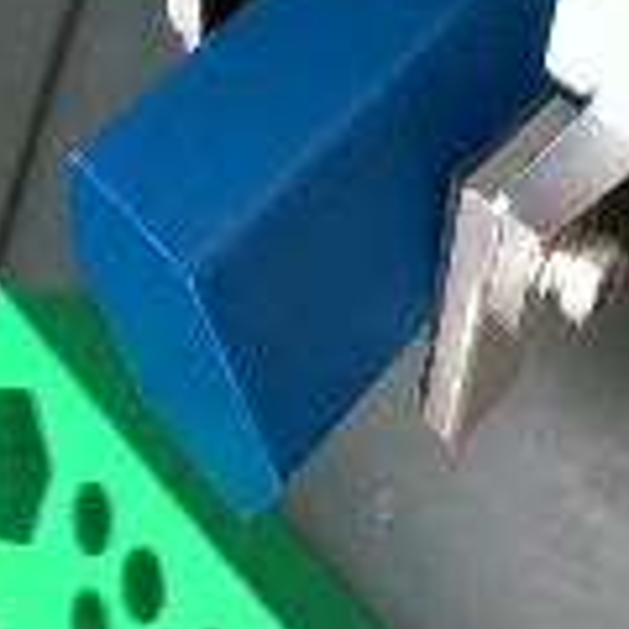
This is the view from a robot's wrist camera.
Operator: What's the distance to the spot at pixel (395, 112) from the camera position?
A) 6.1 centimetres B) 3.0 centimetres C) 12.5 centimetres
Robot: C)
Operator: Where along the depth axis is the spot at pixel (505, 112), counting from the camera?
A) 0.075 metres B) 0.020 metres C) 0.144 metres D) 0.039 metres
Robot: C)
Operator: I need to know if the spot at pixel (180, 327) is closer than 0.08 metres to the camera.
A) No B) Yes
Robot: A)
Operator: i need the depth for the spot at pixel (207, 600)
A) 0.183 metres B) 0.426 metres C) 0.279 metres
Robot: C)
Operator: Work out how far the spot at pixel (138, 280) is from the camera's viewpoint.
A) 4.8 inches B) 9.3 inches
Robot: A)
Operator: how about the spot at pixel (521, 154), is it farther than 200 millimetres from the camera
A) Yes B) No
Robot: B)
